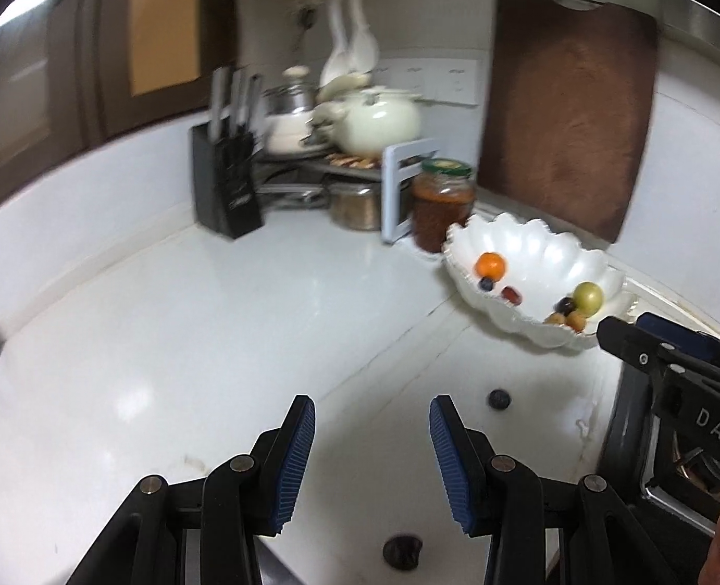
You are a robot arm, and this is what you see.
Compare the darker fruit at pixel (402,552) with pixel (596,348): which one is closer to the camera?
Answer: the darker fruit at pixel (402,552)
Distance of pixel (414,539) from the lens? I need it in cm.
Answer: about 17 cm
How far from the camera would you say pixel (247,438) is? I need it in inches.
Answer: about 10 in
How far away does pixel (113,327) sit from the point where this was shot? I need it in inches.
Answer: about 15 in
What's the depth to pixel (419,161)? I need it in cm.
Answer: about 52 cm
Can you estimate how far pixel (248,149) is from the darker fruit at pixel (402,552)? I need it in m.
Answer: about 0.60 m
